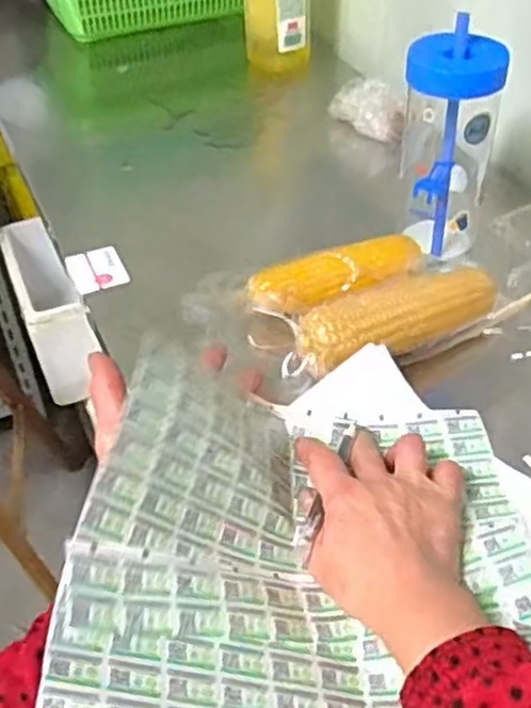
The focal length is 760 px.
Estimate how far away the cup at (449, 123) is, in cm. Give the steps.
Endpoints: (468, 14), (419, 246)
Actual span ≈ 20.5 cm
Apparent span = sqrt((468 - 419)^2 + (246 - 14)^2) = 237 px
Distance = focal length * actual span / apparent span = 760 * 20.5 / 237 = 65.7 cm
